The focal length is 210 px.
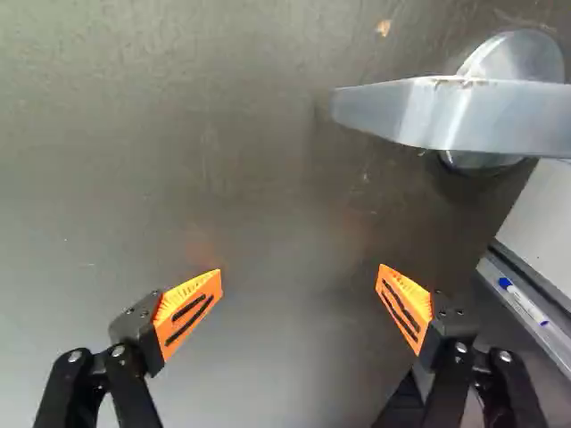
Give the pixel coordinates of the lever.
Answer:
(455, 112)

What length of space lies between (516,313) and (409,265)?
0.390 meters

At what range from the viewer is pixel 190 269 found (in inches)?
9.35

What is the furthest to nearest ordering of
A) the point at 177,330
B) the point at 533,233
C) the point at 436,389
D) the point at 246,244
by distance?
the point at 533,233
the point at 246,244
the point at 177,330
the point at 436,389

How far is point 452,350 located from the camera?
101mm

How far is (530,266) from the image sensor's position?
485 mm

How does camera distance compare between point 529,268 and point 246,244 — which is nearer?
point 246,244

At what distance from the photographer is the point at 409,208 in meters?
0.234

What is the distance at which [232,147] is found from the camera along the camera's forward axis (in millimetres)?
167

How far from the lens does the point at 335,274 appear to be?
0.265 m

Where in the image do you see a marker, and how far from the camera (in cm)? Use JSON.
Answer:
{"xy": [524, 300], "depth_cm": 45.0}

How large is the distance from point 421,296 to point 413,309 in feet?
0.045

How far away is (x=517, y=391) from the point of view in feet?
0.270

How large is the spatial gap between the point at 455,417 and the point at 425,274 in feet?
0.798

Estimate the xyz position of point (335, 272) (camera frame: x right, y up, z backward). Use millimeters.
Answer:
(54, -62, -265)

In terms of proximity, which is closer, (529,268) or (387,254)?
(387,254)

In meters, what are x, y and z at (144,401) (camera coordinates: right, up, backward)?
(-0.058, -0.070, -0.081)

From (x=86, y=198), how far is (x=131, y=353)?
151 mm

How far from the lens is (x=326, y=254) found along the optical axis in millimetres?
254
